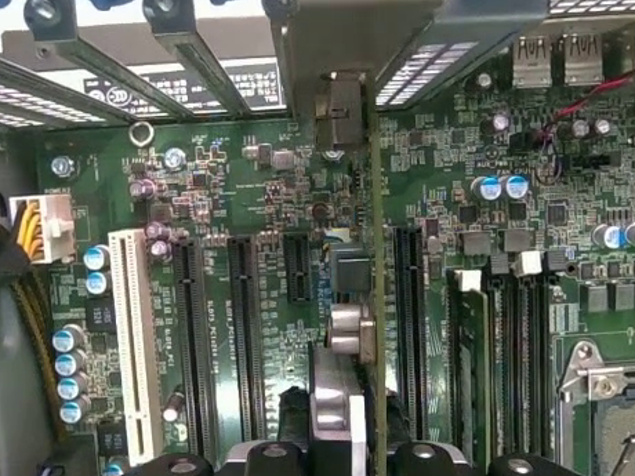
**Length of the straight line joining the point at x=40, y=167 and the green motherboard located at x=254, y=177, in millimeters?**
80 mm

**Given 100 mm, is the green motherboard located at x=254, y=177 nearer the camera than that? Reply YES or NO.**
NO

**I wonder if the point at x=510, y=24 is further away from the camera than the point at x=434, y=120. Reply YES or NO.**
NO

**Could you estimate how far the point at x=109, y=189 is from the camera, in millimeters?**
200 mm

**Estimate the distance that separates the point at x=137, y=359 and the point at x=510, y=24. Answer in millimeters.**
161 mm

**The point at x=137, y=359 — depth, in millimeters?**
194 mm

